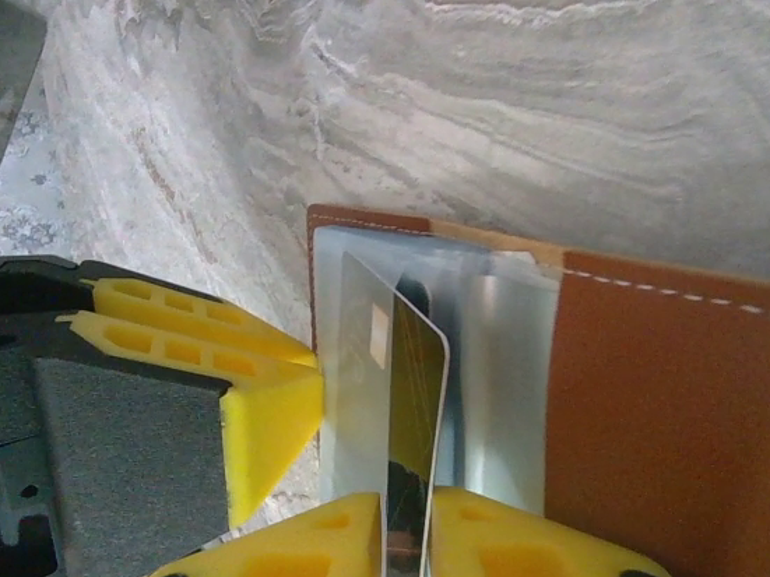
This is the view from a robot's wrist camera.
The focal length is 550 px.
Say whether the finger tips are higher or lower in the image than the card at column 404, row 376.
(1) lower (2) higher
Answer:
(1)
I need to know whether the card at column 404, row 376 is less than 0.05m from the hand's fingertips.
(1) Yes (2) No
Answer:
(1)
